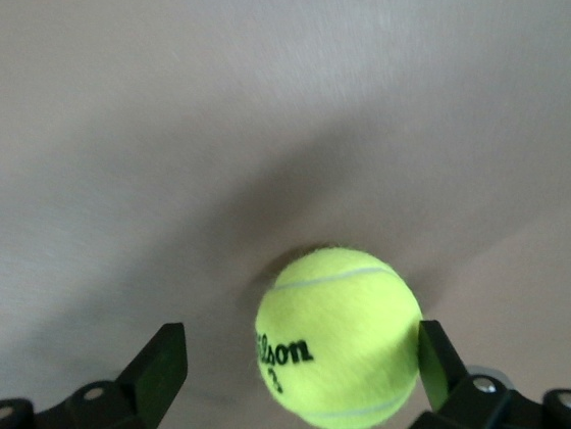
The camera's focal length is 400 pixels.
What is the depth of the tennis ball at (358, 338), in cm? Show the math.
Actual size ≈ 5.9 cm
Opposite edges: (257, 338), (417, 338)
Size in the image = 417 − 257 = 160 px
Depth = focal length × actual size ÷ size in the image = 400 × 5.9 ÷ 160 = 14.8 cm
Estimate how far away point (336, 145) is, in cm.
17.5
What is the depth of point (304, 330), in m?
0.134
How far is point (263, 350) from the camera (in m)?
0.142
